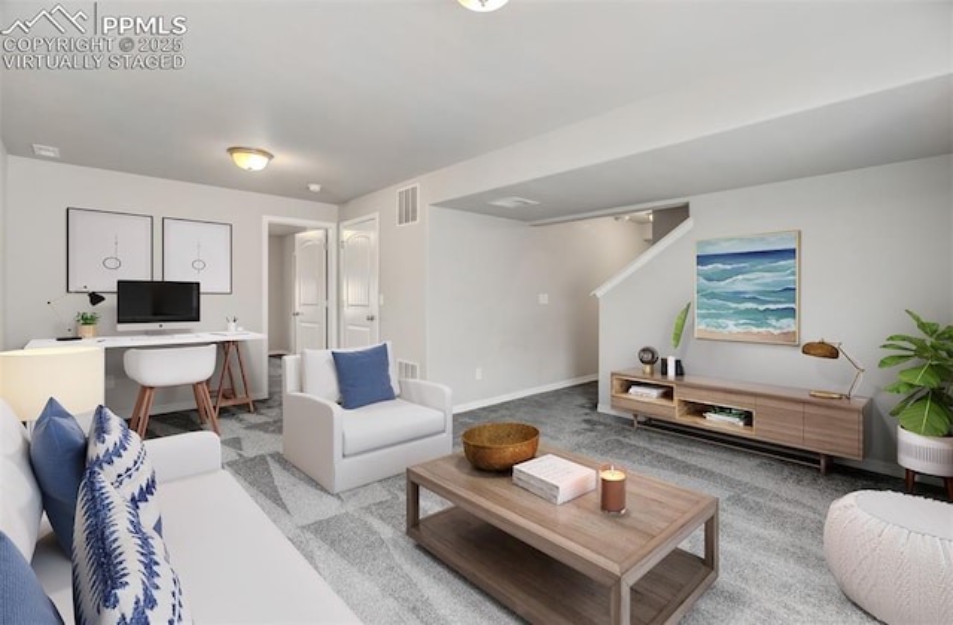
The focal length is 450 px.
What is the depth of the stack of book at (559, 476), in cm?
185.0
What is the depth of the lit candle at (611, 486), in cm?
164.9
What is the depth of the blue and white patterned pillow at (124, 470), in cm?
129.4
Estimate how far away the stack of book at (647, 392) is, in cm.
399.4
